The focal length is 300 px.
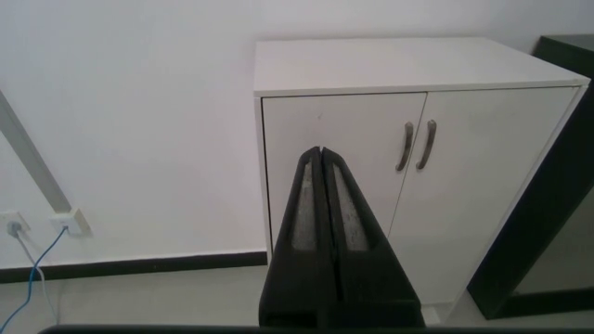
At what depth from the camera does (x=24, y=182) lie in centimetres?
72.6

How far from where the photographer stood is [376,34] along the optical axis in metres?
0.61

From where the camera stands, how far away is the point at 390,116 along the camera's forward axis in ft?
1.39

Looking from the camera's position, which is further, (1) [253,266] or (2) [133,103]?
(1) [253,266]

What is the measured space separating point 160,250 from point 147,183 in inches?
10.23

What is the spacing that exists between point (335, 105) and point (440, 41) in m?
0.33

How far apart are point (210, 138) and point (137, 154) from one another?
17.5cm

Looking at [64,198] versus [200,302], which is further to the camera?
[200,302]

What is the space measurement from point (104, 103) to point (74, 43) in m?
0.12

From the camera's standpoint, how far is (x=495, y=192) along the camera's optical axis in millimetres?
541

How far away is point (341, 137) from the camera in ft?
1.42

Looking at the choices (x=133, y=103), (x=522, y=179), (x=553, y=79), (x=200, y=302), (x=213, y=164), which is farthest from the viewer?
(x=200, y=302)

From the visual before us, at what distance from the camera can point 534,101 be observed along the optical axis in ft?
1.43

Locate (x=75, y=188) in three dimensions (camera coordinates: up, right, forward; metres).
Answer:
(-0.046, -0.542, 0.750)

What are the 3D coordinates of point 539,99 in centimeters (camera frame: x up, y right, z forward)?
(10.1, 35.0, 43.6)

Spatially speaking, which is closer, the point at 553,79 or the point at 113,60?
the point at 553,79

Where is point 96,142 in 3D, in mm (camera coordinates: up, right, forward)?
(62, -446, 681)

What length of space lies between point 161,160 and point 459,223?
2.172ft

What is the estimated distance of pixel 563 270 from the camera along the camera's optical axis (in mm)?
728

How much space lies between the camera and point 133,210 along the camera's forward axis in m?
0.81

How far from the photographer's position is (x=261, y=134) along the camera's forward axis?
40.8cm

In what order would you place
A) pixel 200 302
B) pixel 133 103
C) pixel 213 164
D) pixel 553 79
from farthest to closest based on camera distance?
pixel 200 302
pixel 213 164
pixel 133 103
pixel 553 79

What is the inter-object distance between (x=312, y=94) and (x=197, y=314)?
762 mm
